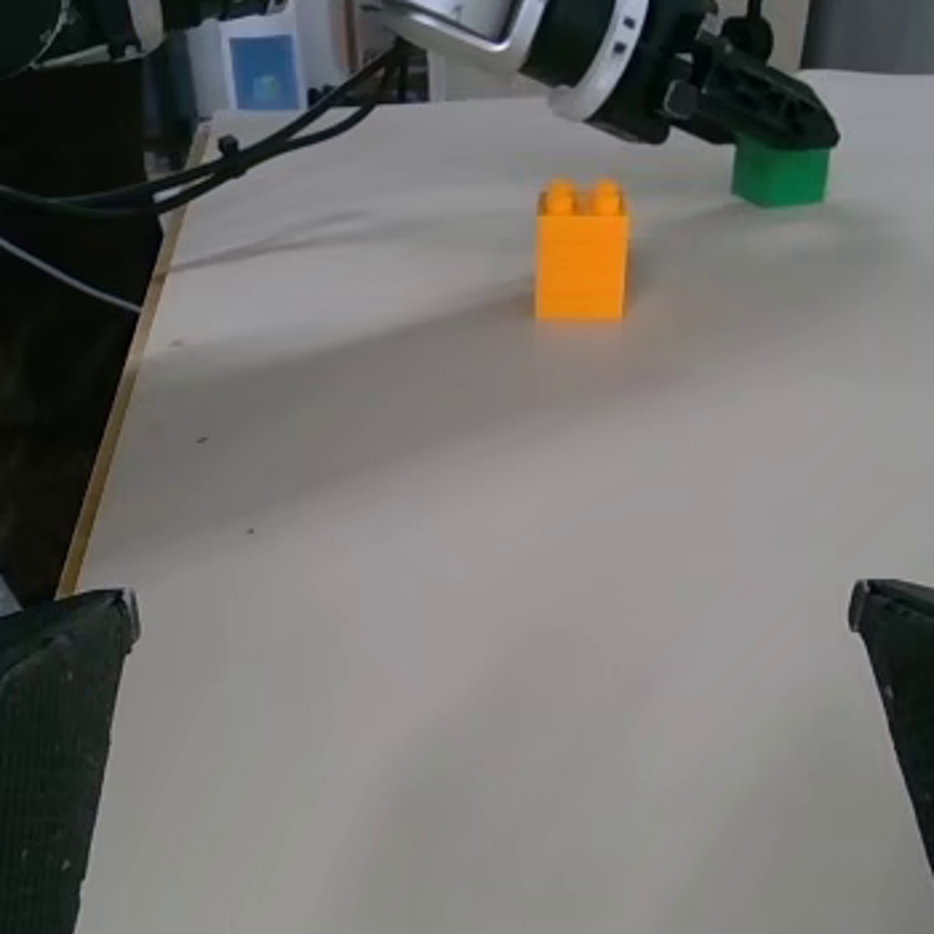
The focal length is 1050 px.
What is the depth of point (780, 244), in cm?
43.4
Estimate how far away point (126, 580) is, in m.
0.253
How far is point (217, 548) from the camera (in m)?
0.265
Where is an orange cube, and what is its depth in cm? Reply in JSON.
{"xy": [583, 228], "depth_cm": 35.4}
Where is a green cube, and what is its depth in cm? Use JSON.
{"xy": [772, 177], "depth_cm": 46.3}
